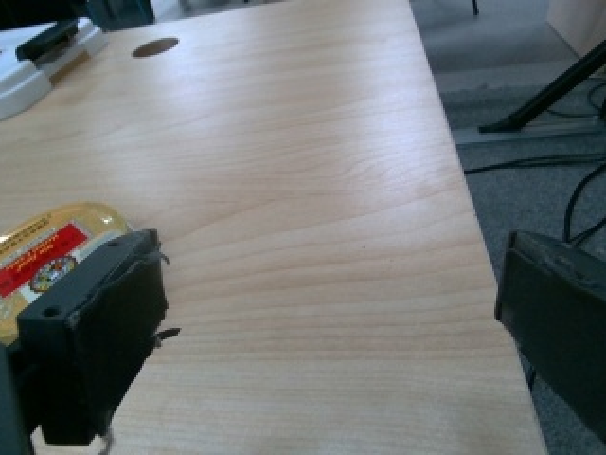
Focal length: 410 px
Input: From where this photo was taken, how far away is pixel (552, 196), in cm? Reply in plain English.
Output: Pixel (552, 196) appears at a camera distance of 104.5 cm.
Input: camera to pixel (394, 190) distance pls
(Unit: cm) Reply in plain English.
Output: Along the camera's viewing axis, pixel (394, 190) is 18.9 cm out.
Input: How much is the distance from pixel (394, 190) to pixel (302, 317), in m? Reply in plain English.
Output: Straight-line distance, pixel (394, 190) to pixel (302, 317): 0.077 m.
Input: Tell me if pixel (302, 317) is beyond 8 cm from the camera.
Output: Yes.
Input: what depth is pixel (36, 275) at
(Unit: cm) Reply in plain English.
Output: Looking through the camera, pixel (36, 275) is about 15.3 cm away.
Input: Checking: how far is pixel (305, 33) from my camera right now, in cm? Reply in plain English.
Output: Pixel (305, 33) appears at a camera distance of 36.7 cm.
